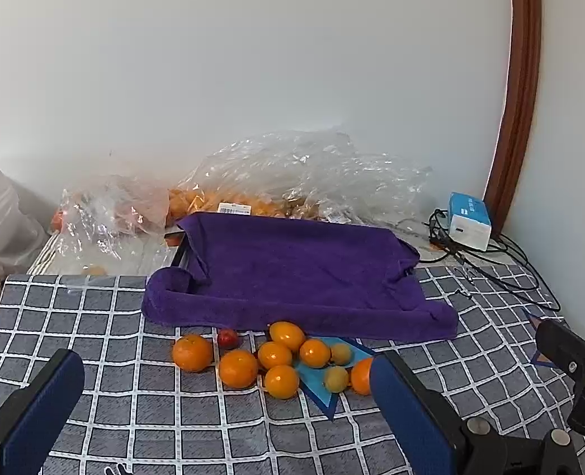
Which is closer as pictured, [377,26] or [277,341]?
[277,341]

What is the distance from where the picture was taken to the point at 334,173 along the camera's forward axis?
62.7 centimetres

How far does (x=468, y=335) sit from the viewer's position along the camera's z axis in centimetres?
41.4

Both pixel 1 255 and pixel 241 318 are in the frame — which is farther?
pixel 1 255

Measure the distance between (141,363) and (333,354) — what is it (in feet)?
0.668

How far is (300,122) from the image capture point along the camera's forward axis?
62.9 centimetres

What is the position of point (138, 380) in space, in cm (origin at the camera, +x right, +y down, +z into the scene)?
(-14.8, 14.3, 29.5)

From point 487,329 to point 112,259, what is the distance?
1.771 feet

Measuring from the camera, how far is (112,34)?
477mm

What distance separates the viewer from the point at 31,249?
1.758 ft

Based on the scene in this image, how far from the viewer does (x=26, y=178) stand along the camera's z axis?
561mm

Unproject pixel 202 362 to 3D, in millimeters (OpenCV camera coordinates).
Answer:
(-87, 125, 319)

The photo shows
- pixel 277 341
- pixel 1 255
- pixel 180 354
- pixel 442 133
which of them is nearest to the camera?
pixel 180 354

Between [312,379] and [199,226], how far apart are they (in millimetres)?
293

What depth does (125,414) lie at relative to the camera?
262 millimetres

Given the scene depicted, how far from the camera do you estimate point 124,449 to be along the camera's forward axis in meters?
0.228

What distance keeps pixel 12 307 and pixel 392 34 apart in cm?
78.0
